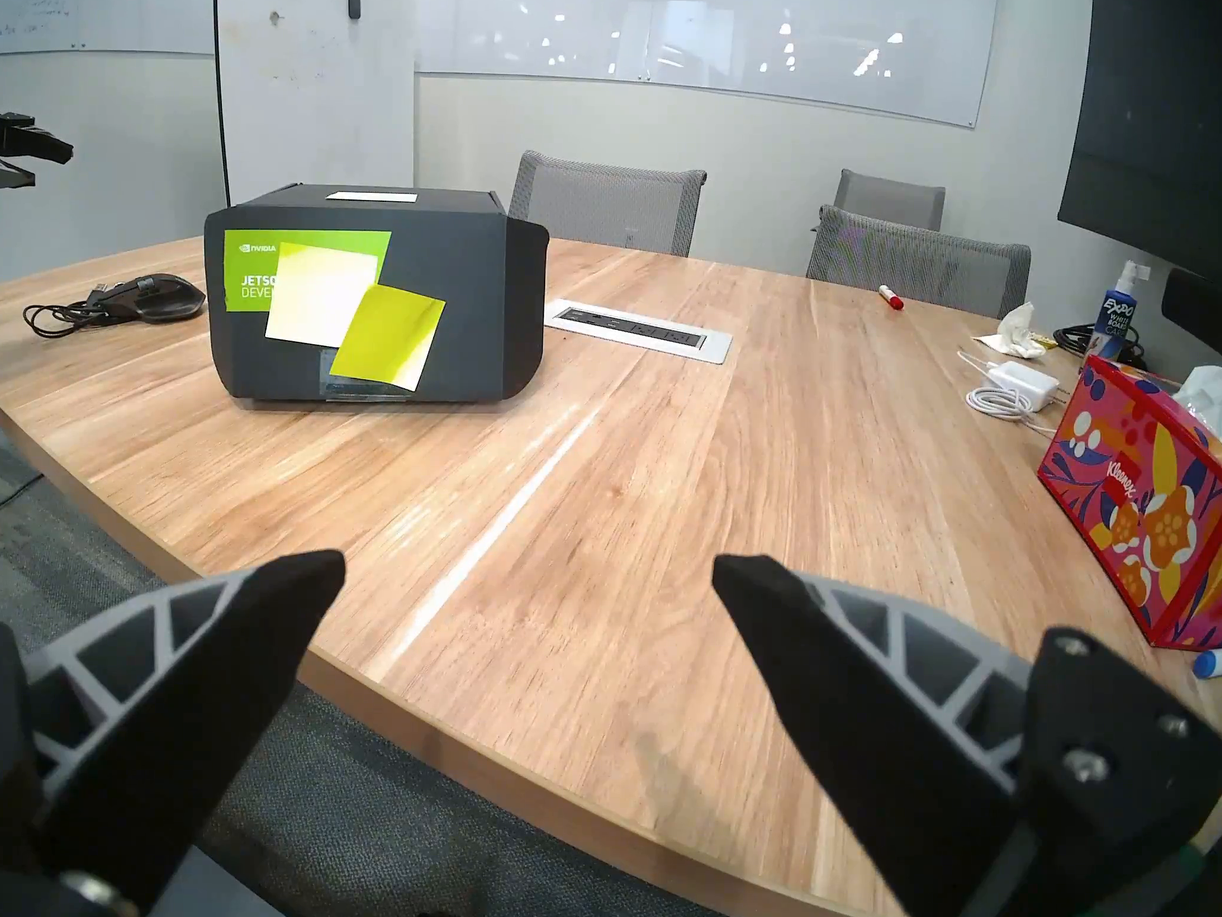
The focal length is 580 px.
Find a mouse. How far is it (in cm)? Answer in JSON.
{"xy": [157, 297], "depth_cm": 63.3}
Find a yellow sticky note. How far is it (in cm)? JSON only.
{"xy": [389, 338], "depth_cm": 45.4}
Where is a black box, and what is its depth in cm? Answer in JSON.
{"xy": [452, 244], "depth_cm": 45.1}
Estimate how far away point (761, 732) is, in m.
0.24
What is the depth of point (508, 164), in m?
3.11
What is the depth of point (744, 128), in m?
2.55
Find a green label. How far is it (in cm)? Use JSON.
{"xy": [252, 253], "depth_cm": 43.6}
